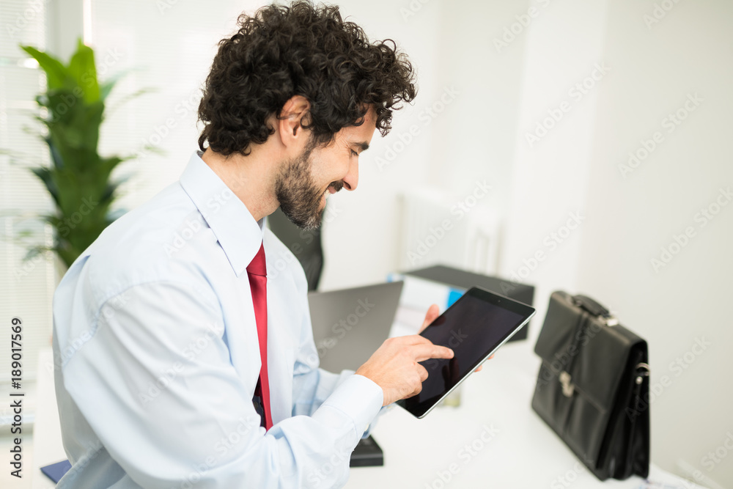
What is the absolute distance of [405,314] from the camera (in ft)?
5.68

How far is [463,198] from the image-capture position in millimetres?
2803

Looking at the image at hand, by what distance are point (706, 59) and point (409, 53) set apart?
1.78 metres

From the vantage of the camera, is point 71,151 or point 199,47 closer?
point 71,151

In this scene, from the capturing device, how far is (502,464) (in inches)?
47.3

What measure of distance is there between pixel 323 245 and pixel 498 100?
54.1 inches

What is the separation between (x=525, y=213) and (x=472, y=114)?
71 centimetres

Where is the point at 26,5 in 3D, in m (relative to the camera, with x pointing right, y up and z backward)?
(-1.63, 1.15, -2.54)

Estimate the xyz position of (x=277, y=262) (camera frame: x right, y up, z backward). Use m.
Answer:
(-0.19, -0.04, -1.15)

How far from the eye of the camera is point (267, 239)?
3.87 ft

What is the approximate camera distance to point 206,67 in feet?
9.61

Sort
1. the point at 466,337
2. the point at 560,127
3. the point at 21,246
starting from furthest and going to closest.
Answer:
the point at 21,246 > the point at 560,127 > the point at 466,337

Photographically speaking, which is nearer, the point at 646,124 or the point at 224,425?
the point at 224,425

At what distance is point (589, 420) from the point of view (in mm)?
1197

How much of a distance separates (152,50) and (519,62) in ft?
6.14

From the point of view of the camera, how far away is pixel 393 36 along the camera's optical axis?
3.09m

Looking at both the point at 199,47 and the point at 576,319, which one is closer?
the point at 576,319

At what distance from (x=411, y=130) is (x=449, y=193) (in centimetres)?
54

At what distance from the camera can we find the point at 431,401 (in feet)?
3.34

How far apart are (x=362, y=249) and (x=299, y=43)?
8.06ft

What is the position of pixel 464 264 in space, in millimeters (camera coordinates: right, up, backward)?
(490, -99, -2648)

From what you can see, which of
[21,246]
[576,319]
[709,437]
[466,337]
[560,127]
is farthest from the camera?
[21,246]

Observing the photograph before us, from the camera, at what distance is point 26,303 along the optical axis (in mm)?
2805
